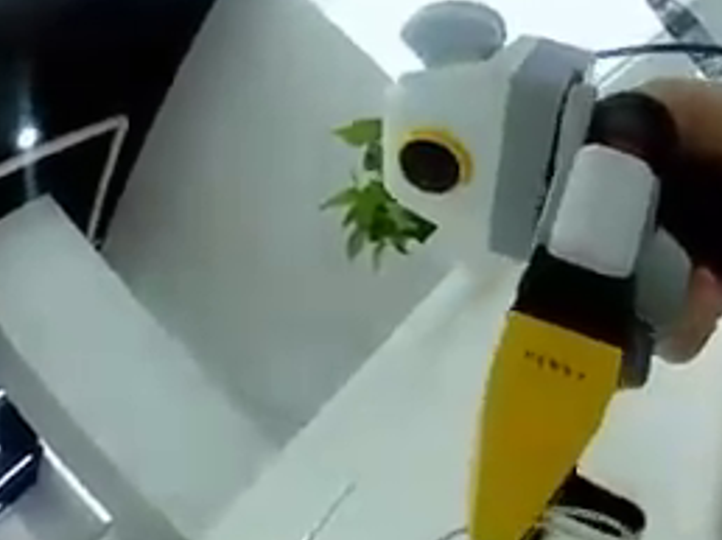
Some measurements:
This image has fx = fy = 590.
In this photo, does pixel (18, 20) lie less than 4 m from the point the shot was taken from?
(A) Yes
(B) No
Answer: (A) Yes
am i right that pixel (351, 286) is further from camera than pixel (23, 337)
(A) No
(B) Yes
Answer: (B) Yes
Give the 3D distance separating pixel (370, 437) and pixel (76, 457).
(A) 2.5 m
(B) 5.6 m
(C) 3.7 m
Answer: (A) 2.5 m
